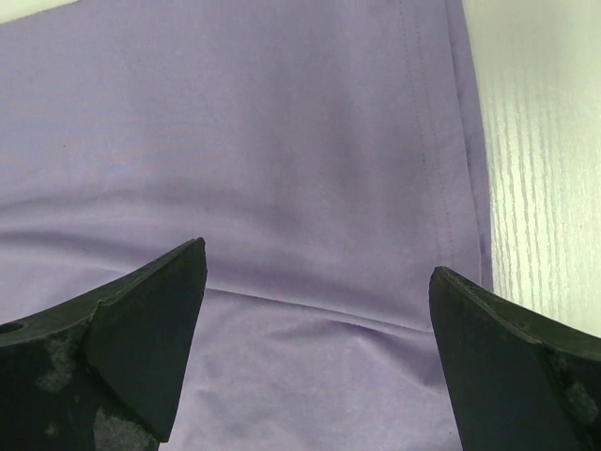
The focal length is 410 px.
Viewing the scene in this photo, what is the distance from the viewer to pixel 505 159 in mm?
195

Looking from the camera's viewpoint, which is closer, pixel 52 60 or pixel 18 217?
pixel 52 60

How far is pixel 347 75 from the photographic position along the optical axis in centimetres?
20.5

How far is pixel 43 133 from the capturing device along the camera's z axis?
25.6 centimetres

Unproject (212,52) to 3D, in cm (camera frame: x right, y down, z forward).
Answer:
(-4.7, -9.3, 21.9)

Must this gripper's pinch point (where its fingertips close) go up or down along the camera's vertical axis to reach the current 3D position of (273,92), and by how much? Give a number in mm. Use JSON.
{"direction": "up", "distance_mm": 88}

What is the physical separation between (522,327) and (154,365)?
9.1 cm

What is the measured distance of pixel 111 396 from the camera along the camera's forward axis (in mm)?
88

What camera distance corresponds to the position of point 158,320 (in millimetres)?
111

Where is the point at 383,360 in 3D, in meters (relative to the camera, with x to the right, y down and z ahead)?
(0.049, 0.079, 0.235)

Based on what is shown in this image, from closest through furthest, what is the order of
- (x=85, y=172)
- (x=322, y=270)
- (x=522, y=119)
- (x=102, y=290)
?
(x=102, y=290)
(x=522, y=119)
(x=322, y=270)
(x=85, y=172)

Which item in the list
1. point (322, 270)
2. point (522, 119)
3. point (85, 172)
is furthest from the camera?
point (85, 172)

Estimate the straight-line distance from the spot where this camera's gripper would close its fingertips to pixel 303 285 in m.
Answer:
0.09

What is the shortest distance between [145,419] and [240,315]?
147mm

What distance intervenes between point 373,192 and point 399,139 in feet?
0.10

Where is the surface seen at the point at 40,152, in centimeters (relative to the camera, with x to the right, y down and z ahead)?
(-16.1, -4.5, 25.9)

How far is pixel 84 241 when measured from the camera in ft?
0.88

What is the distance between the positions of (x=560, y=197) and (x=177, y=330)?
0.18m

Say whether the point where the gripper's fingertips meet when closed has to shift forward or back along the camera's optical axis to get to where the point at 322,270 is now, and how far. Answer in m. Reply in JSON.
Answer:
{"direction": "forward", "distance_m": 0.082}

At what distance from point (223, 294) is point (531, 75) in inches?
8.00

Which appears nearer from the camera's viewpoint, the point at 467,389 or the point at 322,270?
the point at 467,389

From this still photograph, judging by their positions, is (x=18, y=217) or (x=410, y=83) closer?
(x=410, y=83)

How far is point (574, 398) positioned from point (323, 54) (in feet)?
0.61

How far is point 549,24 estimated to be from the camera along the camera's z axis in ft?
0.59

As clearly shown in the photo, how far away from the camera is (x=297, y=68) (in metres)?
0.21

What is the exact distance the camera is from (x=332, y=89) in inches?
8.21

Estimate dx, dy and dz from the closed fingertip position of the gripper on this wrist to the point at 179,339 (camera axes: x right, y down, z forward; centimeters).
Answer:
(-4.2, 1.8, -2.2)
